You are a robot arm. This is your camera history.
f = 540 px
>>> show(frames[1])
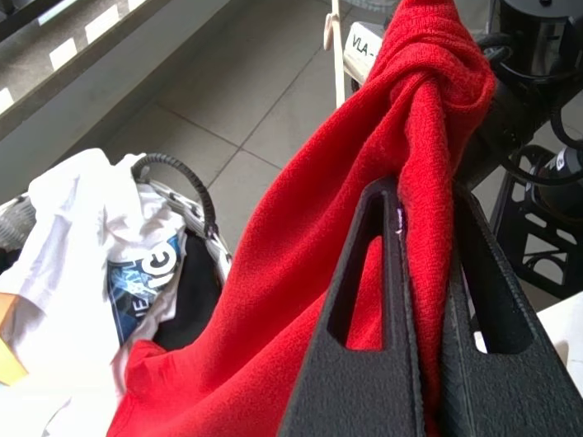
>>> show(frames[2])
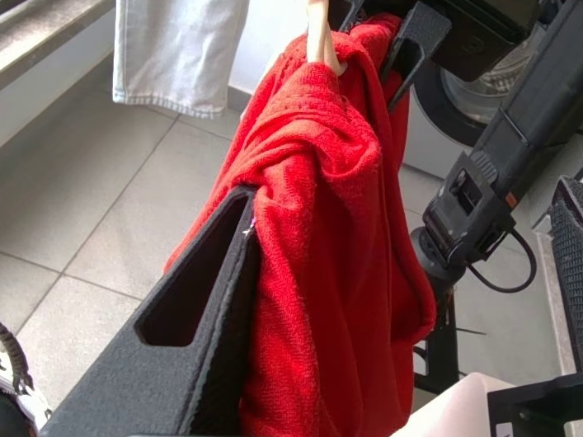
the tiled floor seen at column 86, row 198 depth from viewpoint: 51 in.
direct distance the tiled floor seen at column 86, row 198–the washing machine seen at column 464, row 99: 40 in.
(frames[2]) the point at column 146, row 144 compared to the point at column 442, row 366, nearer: The point at column 442, row 366.
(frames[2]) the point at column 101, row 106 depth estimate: 61 in.
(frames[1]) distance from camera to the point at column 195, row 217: 30 in.
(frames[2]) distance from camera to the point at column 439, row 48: 9 in.
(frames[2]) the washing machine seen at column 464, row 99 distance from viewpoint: 58 in.
